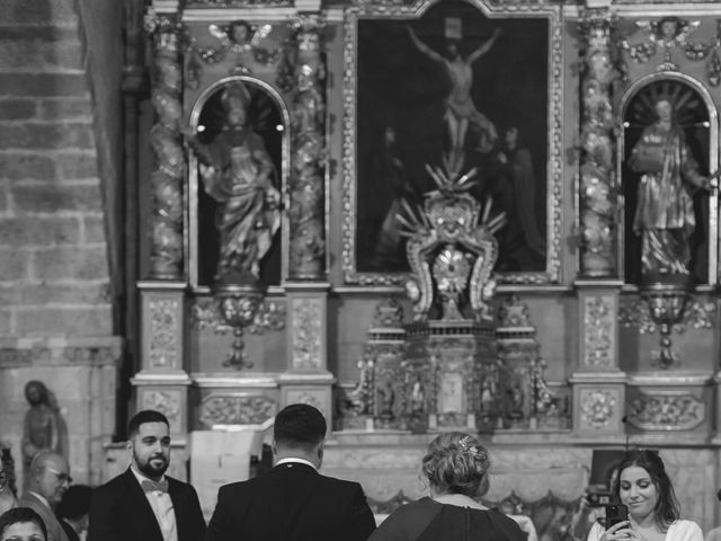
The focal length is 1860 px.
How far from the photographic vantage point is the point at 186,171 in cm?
1822

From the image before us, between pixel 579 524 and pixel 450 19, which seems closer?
pixel 579 524

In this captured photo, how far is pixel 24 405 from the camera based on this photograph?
1808 centimetres

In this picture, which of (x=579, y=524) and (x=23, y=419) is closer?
(x=579, y=524)

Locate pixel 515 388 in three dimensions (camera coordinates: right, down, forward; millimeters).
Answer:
(1487, 1130, 17875)

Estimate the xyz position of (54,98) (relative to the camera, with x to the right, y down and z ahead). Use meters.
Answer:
(-2.90, -1.63, 17.66)

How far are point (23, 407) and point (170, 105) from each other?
327 cm

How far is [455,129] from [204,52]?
2.60 meters

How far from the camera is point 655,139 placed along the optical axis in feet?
59.4

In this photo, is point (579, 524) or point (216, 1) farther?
point (216, 1)

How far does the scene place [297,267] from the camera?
1800 centimetres

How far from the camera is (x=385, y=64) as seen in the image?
18.4 meters

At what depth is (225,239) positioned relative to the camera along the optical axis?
718 inches

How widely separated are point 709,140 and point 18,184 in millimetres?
6742

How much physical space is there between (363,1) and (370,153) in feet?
4.98

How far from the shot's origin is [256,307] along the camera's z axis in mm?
18328

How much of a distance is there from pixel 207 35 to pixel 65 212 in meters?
2.25

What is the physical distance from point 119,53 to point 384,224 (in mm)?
3195

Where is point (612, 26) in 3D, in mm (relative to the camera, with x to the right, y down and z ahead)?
(2442, -2366, 18062)

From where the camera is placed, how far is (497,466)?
56.3 feet

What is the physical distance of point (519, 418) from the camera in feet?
58.6
